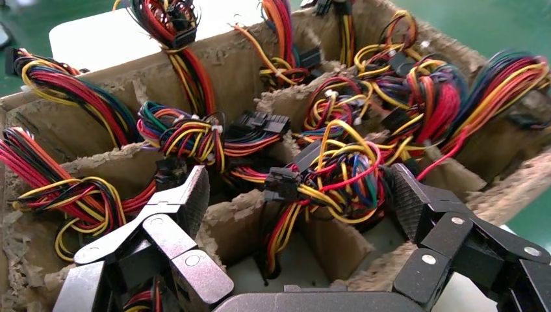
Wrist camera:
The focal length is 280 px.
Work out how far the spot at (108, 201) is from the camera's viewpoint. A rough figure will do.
0.19 metres
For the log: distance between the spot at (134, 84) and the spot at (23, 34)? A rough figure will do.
1.97 metres
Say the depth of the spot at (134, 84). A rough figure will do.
0.25 metres
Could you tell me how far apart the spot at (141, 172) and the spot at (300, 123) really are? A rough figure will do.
0.14 metres
